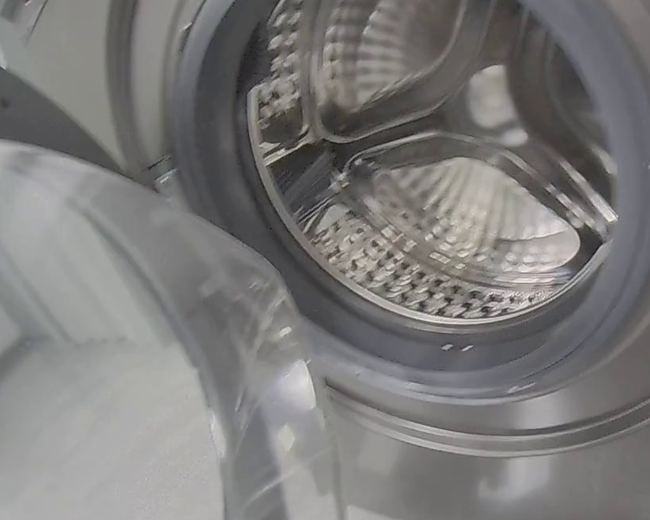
Range to pixel x=522, y=240?
(A) 30 cm
(B) 47 cm
(B)
Range to pixel x=205, y=100?
(A) 10 cm
(B) 28 cm
(C) 17 cm
(D) 6 cm
(B)
Range to pixel x=413, y=222?
(A) 56 cm
(B) 26 cm
(A)
Range to pixel x=579, y=134?
(A) 39 cm
(B) 85 cm
(C) 18 cm
(A)
Range to pixel x=503, y=31?
(A) 28 cm
(B) 39 cm
(B)
Range to pixel x=252, y=229?
(A) 36 cm
(B) 167 cm
(C) 16 cm
(D) 77 cm
(A)
How far from the camera would you say pixel x=393, y=104 is?
(A) 52 cm
(B) 36 cm
(C) 74 cm
(D) 25 cm
(A)
Now find how far pixel x=579, y=134 is from pixel x=205, y=100.
(A) 36 cm
(B) 76 cm
(A)
